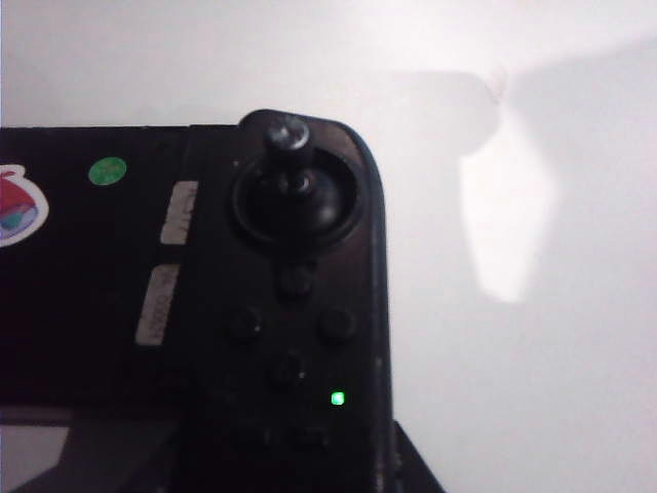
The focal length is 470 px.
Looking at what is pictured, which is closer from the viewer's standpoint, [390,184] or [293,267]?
[293,267]

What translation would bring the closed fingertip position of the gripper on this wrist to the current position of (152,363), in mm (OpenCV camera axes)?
(-28, -13, 1)

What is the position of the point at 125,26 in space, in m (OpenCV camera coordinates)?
(-0.086, -0.090, 0.194)

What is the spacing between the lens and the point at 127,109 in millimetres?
172

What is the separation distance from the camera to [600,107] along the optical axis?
162 millimetres

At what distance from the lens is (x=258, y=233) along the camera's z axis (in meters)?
0.097

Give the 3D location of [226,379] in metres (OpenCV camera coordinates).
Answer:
(-0.020, 0.024, 0.084)

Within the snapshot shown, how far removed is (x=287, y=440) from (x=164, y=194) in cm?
7.0

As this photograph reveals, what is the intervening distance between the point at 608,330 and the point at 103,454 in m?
0.136

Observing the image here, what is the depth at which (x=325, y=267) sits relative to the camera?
0.094m

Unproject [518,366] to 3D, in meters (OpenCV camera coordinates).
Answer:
(0.049, 0.032, 0.124)

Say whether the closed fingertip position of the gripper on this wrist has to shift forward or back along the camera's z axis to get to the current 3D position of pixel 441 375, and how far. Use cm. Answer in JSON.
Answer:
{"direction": "forward", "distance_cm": 2.8}

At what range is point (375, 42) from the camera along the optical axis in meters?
0.182

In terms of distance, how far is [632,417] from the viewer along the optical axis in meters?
0.117

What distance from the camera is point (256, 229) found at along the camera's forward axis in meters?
0.098

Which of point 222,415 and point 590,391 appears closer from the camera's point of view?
point 222,415

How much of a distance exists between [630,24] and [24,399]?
230 millimetres

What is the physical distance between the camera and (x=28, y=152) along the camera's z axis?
128 millimetres

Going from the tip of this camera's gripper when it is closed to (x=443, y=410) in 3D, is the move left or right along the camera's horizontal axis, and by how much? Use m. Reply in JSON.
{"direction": "right", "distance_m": 0.037}

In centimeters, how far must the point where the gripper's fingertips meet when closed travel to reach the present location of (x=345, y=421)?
2.1

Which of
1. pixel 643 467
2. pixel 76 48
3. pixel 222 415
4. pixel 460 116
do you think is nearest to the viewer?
pixel 222 415

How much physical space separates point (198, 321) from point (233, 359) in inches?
0.45

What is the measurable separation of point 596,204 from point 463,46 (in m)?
0.079

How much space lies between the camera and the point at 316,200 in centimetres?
9.9

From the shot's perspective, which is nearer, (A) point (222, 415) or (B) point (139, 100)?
(A) point (222, 415)

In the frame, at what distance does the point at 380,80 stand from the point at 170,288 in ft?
0.368

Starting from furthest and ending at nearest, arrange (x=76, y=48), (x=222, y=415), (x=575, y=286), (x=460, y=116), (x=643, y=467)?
(x=76, y=48) > (x=460, y=116) > (x=575, y=286) > (x=643, y=467) > (x=222, y=415)
